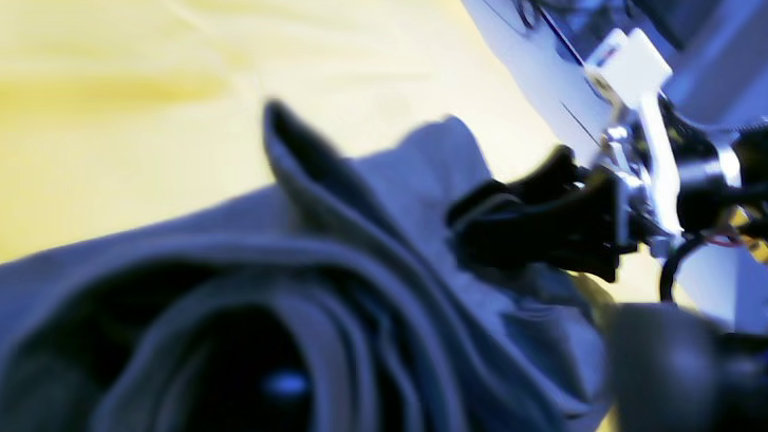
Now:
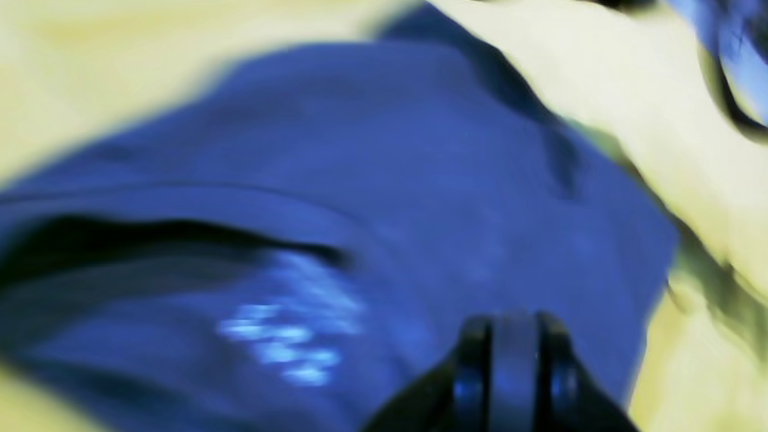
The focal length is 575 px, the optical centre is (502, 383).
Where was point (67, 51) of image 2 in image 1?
out of view
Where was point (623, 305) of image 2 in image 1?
out of view
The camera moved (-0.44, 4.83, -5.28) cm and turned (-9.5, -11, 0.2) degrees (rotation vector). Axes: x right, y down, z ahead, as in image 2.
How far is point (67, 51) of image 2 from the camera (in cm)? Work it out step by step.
Match in image 1: out of view, so can't triangulate
Depth by eye ≈ 20.3 cm
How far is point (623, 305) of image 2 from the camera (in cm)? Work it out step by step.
Match in image 1: out of view, so can't triangulate
Depth by eye ≈ 32.3 cm
